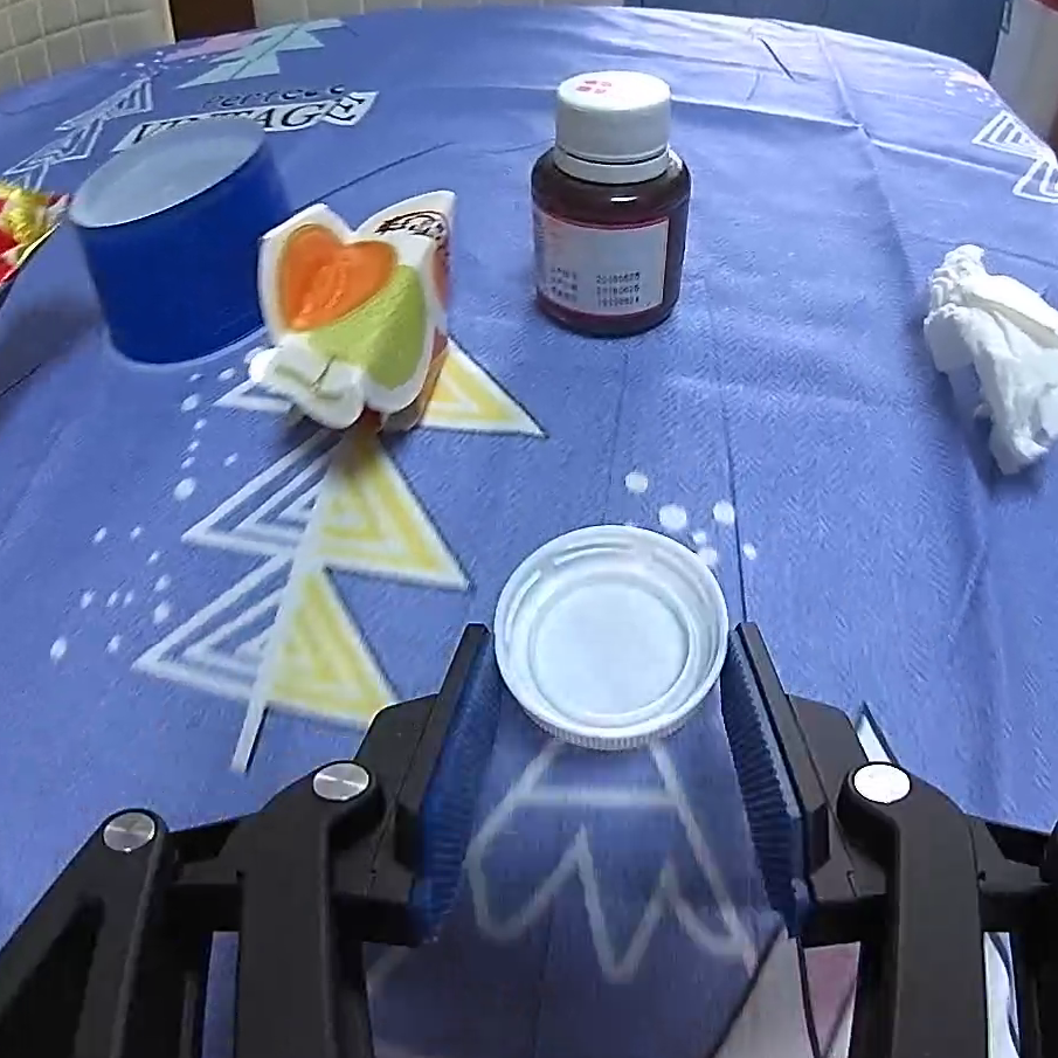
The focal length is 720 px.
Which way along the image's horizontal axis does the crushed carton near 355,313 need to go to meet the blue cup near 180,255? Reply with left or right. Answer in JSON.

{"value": "left"}

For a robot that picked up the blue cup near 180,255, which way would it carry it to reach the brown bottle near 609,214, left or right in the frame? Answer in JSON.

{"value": "right"}

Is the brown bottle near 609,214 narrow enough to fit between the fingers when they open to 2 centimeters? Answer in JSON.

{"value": false}

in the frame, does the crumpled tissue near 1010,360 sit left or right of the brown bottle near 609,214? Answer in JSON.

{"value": "right"}

